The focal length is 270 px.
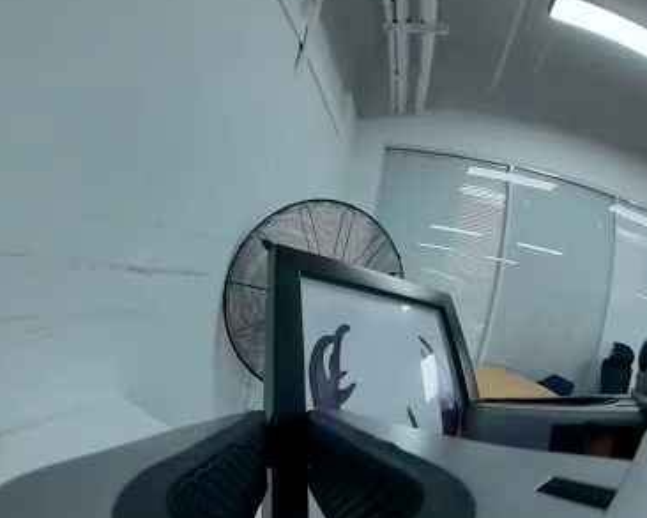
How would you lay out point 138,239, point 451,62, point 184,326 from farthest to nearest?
point 451,62 → point 184,326 → point 138,239

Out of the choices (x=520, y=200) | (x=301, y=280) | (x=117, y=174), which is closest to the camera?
(x=301, y=280)

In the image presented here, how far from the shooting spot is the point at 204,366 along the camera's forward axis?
0.769 metres

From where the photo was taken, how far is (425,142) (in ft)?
7.135

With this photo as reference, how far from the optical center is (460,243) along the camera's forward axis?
2053mm

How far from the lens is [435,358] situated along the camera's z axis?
0.164 metres

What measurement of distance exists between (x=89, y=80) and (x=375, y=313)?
22.23 inches

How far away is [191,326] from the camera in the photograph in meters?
0.689

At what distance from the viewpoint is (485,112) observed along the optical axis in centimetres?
206.8

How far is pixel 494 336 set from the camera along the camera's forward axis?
1.911 m

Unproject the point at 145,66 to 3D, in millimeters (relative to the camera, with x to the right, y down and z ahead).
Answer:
(-340, -405, 408)

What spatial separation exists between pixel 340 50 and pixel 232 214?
59.76 inches

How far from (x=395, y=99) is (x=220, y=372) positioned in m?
2.324

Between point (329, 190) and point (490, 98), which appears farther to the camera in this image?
point (490, 98)

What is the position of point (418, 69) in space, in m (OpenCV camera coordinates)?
(0.716, -1.367, 1.731)

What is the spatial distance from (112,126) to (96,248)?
23.3 centimetres

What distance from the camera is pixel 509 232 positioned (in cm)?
196.5

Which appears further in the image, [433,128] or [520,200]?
[433,128]

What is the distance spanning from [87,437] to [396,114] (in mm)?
2751

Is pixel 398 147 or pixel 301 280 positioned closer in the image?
pixel 301 280

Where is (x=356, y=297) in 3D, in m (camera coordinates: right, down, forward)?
(0.019, 0.023, 0.156)

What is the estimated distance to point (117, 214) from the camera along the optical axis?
1.394 feet

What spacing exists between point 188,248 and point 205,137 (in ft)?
0.982
